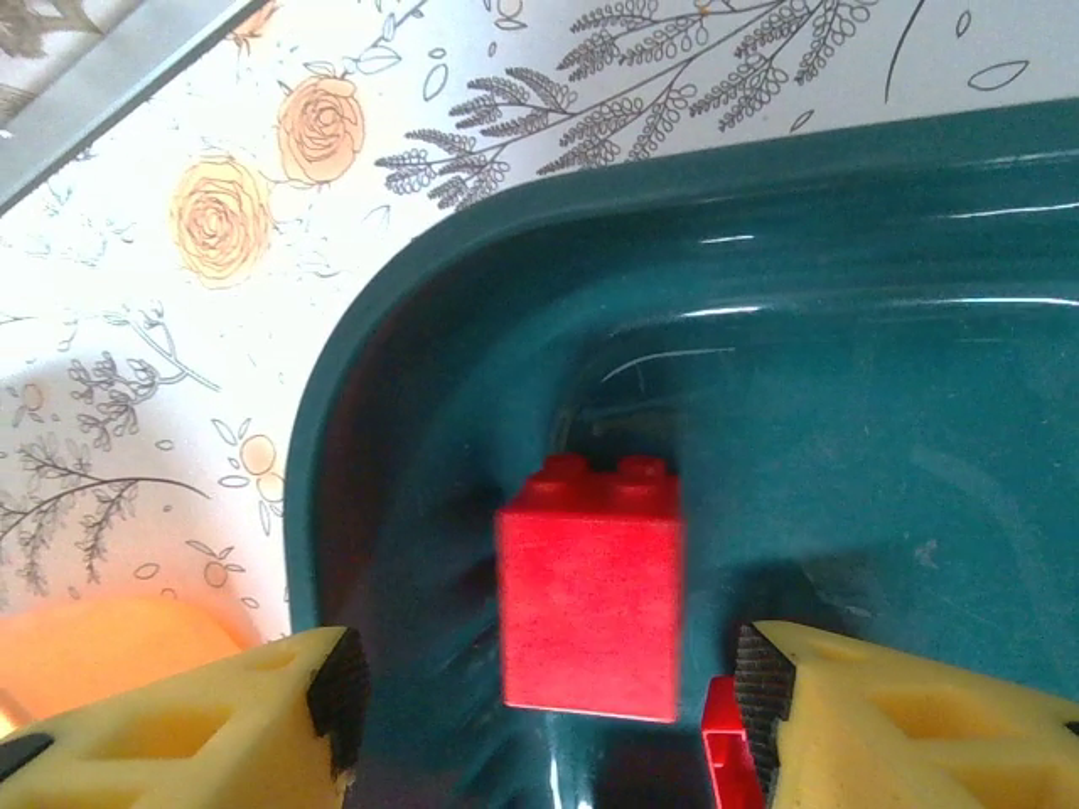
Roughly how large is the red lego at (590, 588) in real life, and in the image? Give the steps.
Real size: about 4.3 cm
Endpoints: (590, 472), (590, 713)
Size in pixels = 713 - 472 = 241 px
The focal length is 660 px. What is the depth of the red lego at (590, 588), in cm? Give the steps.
Distance from the camera = focal length * real size / size in pixels = 660 * 4.3 / 241 = 11.8 cm
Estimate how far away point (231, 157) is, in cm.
17.4
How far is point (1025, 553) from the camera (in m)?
0.119
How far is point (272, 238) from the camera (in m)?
0.173
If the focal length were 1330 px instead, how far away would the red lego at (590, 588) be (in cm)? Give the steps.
Distance from the camera = focal length * real size / size in pixels = 1330 * 4.3 / 241 = 23.7 cm
